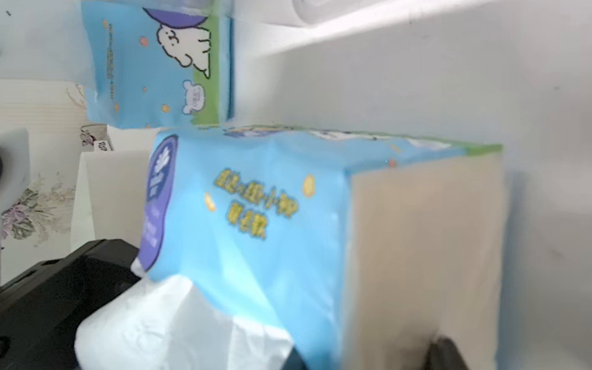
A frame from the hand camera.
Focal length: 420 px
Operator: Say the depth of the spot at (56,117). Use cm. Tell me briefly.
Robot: Roughly 60.8 centimeters from the viewpoint.
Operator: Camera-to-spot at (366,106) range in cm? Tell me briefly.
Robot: That's 14.7 centimeters.
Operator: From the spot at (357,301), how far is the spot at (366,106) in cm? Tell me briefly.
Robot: I get 8.9 centimeters.
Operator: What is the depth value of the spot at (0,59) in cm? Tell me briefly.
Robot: Approximately 22.0 centimeters.
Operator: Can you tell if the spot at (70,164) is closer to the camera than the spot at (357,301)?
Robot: No.
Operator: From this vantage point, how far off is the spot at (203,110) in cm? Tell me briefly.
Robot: Somewhere near 23.6 centimeters.
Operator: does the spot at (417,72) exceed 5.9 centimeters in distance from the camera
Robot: Yes.
